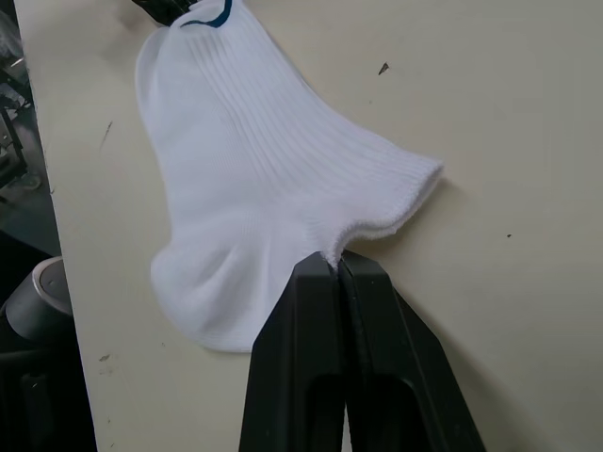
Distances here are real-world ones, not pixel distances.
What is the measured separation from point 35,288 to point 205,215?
0.819 feet

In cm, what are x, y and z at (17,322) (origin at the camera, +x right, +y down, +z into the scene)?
(-23.2, 7.9, 29.8)

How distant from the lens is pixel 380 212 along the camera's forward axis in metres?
0.103

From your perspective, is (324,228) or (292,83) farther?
(292,83)

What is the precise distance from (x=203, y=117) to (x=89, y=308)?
0.315 feet

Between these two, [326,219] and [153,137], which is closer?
[326,219]

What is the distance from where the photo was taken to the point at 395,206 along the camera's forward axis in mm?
102

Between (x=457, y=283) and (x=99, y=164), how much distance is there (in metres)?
0.185

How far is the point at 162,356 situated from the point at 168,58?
0.521ft

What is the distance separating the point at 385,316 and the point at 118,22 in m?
0.307

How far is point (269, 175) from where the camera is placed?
0.450 ft

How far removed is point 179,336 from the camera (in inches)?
5.11

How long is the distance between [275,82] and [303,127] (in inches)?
1.40

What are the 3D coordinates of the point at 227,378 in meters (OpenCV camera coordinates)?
(-0.023, 0.049, 0.117)

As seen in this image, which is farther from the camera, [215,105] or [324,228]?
[215,105]

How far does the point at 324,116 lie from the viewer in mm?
144

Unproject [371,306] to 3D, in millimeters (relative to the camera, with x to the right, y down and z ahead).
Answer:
(13, 15, 67)

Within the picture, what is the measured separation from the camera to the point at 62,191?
195 mm

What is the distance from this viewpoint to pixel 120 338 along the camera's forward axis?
0.138m

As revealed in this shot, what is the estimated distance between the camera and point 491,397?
0.093 metres

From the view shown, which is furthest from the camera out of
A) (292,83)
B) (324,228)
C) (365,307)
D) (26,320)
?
(26,320)

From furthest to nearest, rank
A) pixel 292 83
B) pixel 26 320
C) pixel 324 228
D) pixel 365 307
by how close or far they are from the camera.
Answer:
pixel 26 320, pixel 292 83, pixel 324 228, pixel 365 307

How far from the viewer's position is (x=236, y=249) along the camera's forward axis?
0.122 m
